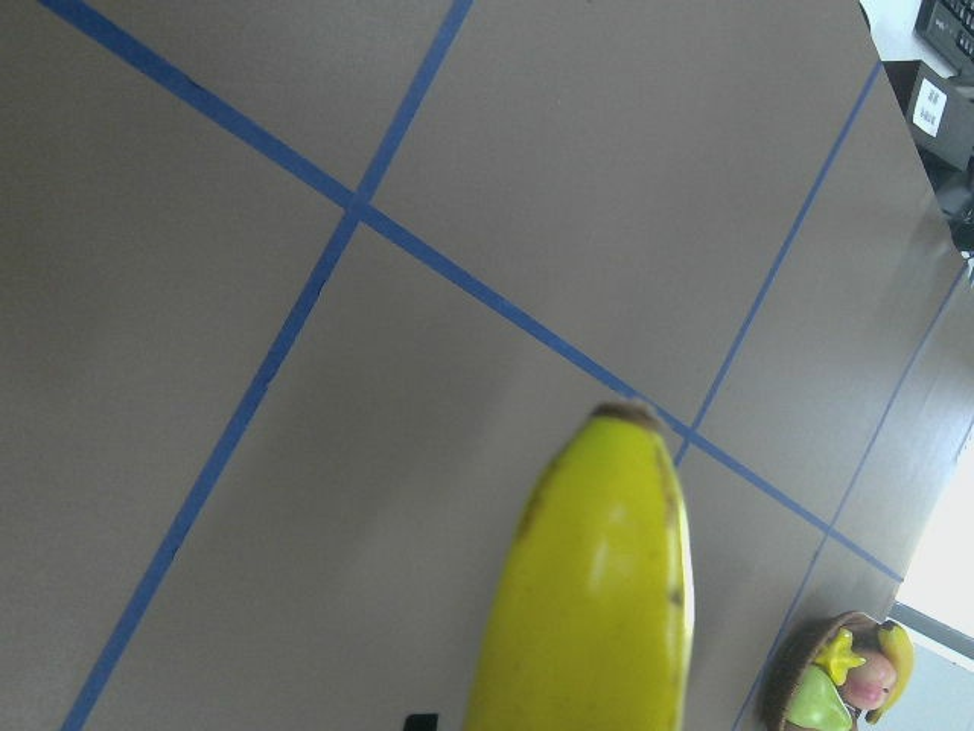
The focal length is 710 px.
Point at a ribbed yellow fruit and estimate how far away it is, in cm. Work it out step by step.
Position in the image: (589, 628)
Edges: (507, 562), (692, 584)
Span in the image = sqrt((692 - 507)^2 + (584 - 562)^2) = 186 px
Physical span ≈ 3.4 cm
Distance from the camera = focal length * physical span / span in the image = 710 * 3.4 / 186 = 13.0 cm
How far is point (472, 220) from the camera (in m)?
0.420
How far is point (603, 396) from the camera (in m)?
0.544
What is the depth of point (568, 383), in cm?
51.4
